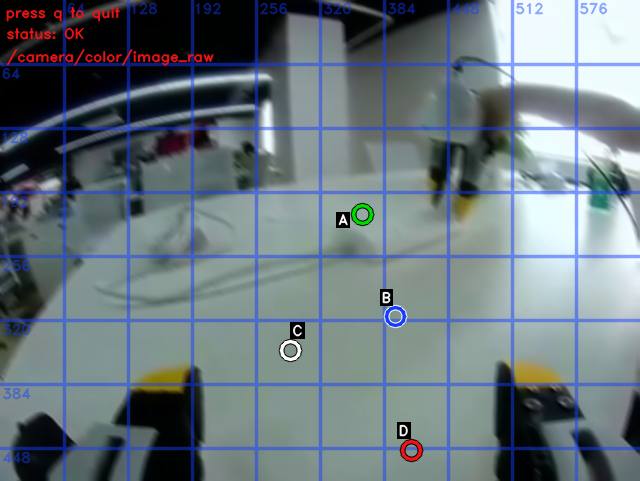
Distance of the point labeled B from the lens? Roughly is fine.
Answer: The point labeled B has a depth from the camera of 21 cm.
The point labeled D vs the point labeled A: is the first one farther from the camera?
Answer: No
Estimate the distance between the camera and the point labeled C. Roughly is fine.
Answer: The camera sees the point labeled C at a depth of 18 cm.
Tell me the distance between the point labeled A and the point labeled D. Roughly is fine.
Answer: The distance separating the point labeled A and the point labeled D is roughly 44 cm.
